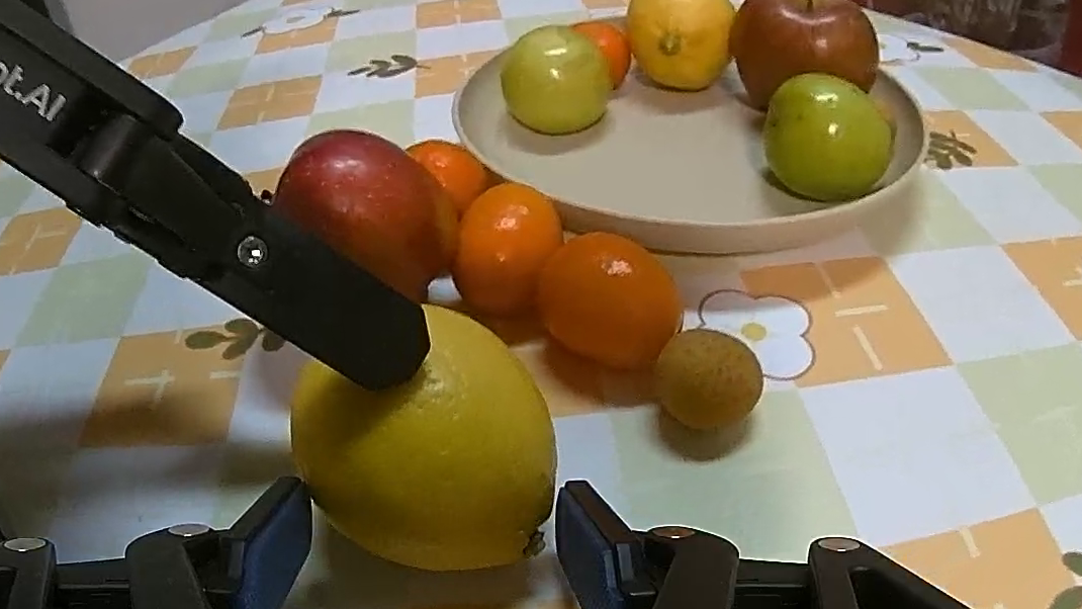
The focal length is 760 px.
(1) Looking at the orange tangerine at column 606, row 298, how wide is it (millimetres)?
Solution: 42mm
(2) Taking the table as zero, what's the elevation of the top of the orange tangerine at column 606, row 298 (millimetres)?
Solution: 32mm
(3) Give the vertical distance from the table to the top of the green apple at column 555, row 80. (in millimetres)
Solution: 44mm
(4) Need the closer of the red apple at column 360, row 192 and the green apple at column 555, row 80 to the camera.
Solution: the red apple
